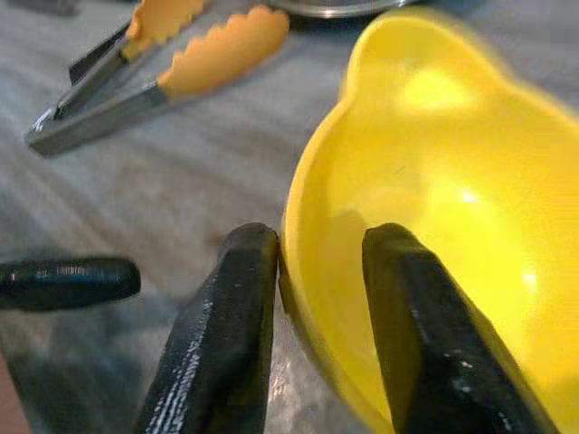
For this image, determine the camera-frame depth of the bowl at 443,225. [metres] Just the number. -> 0.152
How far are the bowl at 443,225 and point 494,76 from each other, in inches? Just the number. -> 2.4
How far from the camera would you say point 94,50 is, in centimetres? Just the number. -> 26.3
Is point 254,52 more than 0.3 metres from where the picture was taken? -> No.
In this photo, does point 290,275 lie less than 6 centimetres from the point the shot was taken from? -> No.
